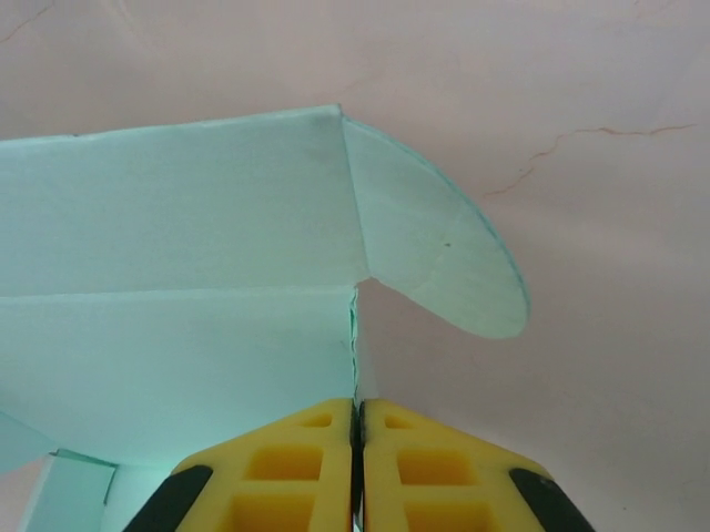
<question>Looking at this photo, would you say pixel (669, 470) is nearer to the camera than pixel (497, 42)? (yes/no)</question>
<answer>yes</answer>
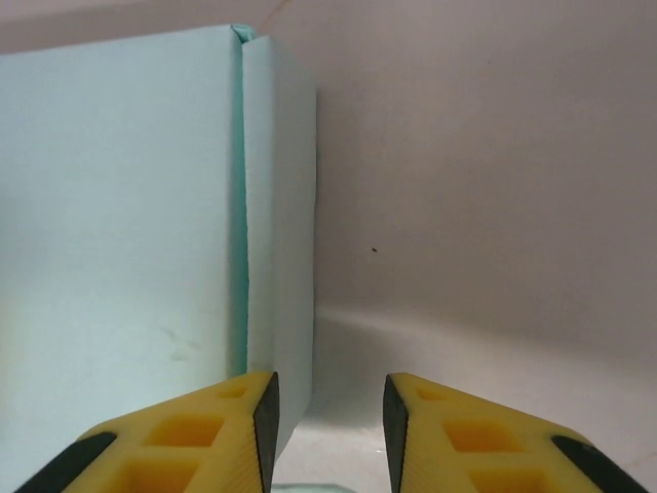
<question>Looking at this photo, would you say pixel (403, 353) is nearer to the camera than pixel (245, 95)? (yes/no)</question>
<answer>no</answer>
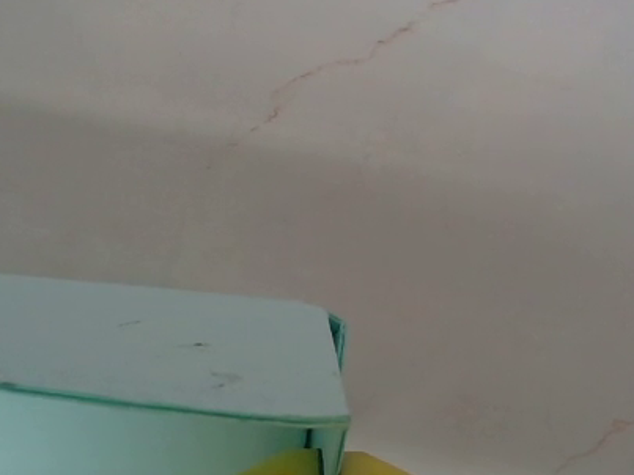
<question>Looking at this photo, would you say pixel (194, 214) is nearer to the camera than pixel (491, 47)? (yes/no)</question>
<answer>yes</answer>
